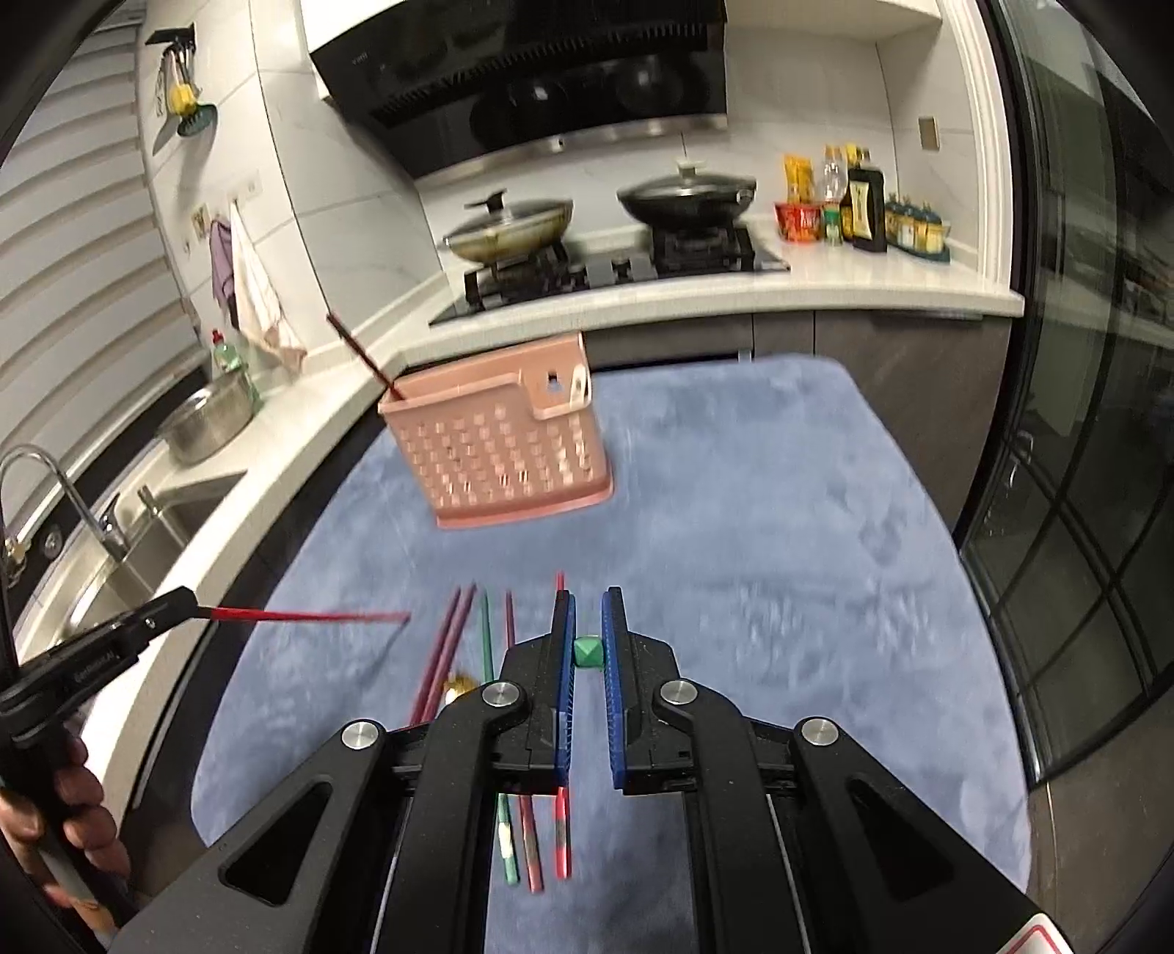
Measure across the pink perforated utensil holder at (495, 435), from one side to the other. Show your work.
Physical span: about 16.1 cm
Edge pixels: (476, 356), (512, 520)
Span in the image = sqrt((512 - 476)^2 + (520 - 356)^2) = 168 px
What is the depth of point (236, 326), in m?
0.761
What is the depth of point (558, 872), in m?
0.196
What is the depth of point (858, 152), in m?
0.690
